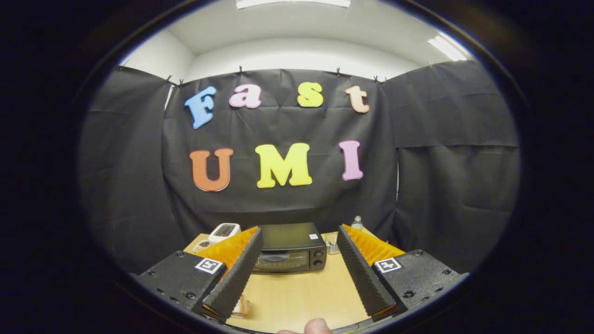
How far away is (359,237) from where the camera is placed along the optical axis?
0.372ft

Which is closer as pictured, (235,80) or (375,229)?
(235,80)

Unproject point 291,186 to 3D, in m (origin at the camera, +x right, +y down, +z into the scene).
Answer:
(-0.067, 0.134, 0.982)

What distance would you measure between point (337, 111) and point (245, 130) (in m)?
0.684

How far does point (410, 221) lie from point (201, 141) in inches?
69.30

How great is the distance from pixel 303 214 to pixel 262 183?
36.8 cm

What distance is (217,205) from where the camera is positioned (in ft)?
2.836

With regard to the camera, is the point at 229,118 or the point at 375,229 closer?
the point at 229,118

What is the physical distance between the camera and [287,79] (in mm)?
939

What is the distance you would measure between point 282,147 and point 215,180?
20.48 inches

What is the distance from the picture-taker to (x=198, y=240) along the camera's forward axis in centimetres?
71.6

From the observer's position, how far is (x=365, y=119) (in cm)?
103.7

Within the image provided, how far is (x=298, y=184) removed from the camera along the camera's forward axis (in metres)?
0.989

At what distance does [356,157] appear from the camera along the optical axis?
1039 mm

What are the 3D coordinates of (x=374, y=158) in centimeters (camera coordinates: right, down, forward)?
(57.6, -9.1, 107.3)

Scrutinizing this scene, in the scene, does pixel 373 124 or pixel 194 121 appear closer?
pixel 194 121

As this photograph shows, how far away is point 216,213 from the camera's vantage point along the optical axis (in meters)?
0.859

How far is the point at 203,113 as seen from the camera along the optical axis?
83.8cm

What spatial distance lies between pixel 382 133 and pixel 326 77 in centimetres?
70.4

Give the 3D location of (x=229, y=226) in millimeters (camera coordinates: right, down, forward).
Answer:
(-392, 360, 697)

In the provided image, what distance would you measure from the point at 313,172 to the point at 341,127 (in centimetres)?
42.8
